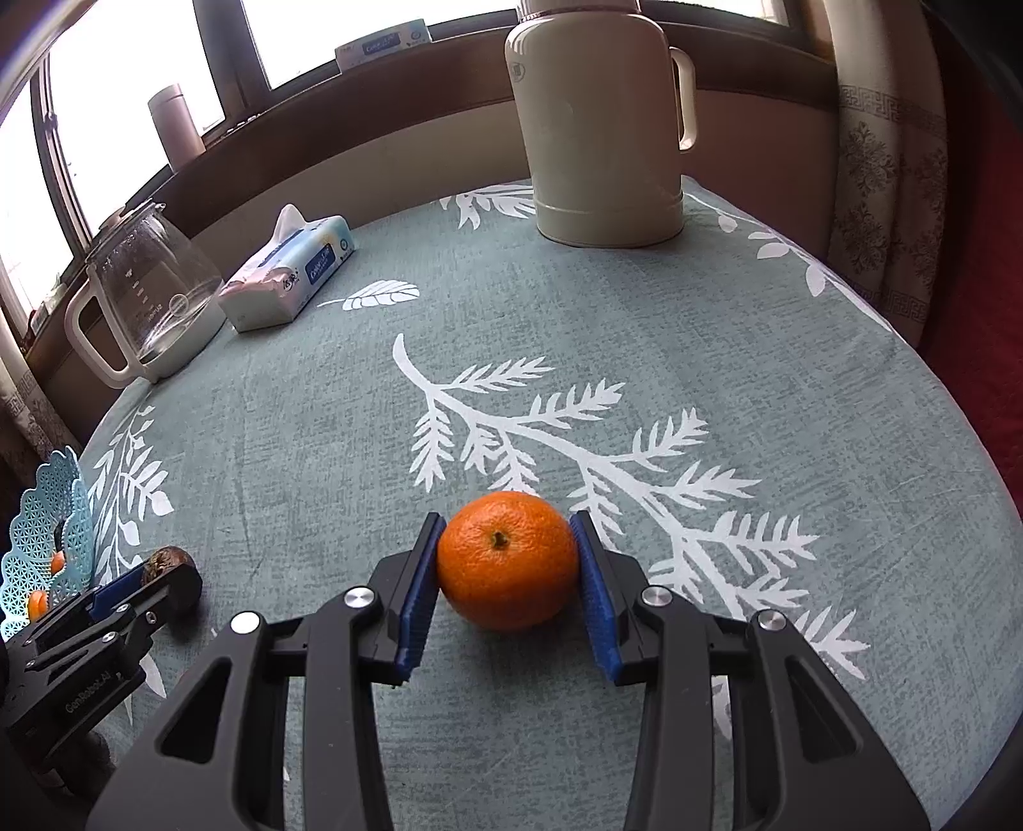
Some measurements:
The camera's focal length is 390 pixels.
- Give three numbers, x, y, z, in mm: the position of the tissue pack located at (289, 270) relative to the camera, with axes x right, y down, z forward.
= (-187, -130, 281)
